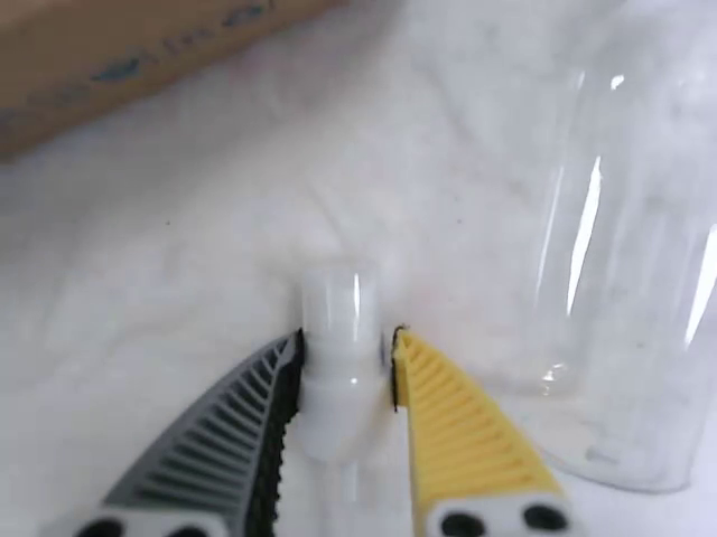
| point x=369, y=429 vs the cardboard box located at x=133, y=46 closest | The cardboard box located at x=133, y=46 |
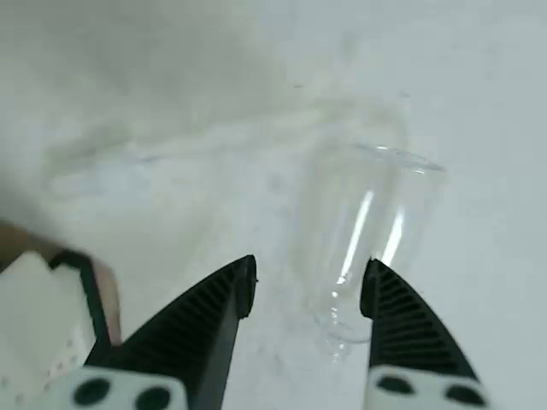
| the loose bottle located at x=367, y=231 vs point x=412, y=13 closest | Point x=412, y=13 |
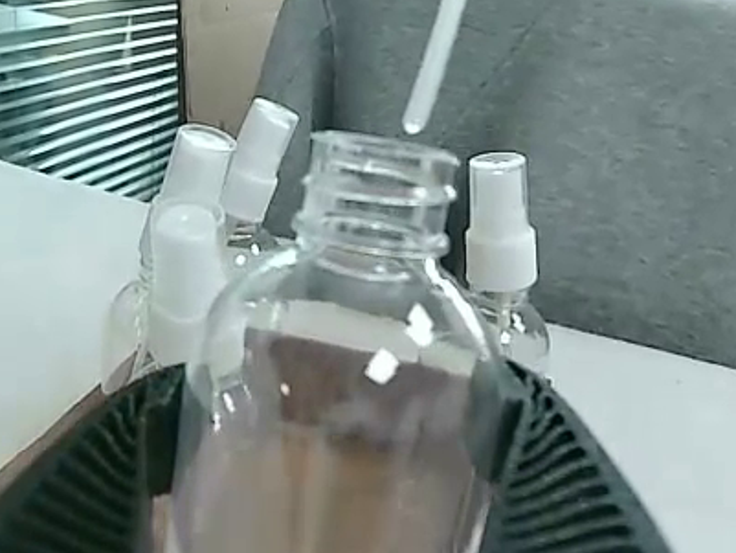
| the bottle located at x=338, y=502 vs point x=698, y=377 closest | The bottle located at x=338, y=502 |
